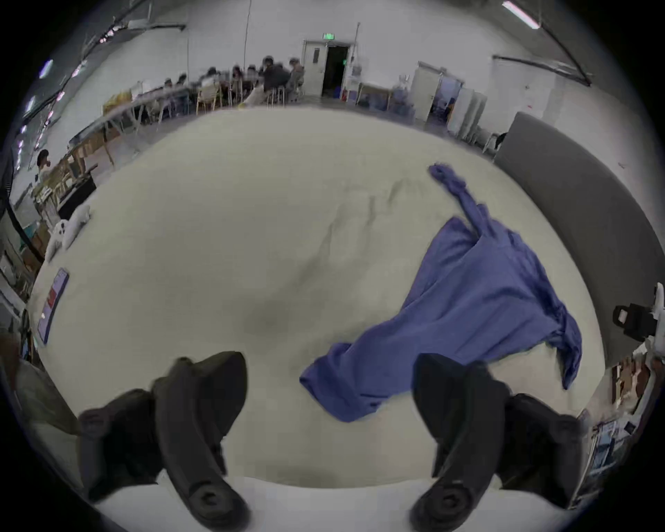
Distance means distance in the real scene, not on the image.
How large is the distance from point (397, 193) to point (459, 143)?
6043 mm

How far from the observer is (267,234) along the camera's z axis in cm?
25.4

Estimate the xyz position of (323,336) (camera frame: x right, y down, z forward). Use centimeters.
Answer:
(-0.9, 6.8, 18.5)

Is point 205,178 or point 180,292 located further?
point 205,178

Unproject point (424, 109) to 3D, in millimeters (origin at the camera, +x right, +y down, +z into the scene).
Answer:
(3099, -5352, 4787)

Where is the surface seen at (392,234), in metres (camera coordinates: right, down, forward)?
(0.091, -0.050, 0.289)

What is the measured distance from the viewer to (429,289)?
22.5 cm

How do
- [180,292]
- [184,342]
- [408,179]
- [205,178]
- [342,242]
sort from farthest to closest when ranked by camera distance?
[408,179] → [205,178] → [342,242] → [180,292] → [184,342]

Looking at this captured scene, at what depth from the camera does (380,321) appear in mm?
203

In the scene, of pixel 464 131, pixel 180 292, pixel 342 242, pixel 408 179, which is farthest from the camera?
pixel 464 131

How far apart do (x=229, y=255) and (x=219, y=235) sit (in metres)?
0.043

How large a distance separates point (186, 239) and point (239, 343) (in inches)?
6.93

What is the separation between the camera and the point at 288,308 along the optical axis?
7.73 inches

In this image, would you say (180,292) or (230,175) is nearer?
(180,292)

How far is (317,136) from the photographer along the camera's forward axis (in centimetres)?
53.6

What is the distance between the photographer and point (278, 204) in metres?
0.295

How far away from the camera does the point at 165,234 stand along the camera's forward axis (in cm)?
23.0

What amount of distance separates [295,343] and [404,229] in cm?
23.7

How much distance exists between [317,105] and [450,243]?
5295 mm

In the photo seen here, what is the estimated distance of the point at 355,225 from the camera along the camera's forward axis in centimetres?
28.8

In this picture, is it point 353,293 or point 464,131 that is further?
point 464,131

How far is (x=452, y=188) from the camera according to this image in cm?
43.4

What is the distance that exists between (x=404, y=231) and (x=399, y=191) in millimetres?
132
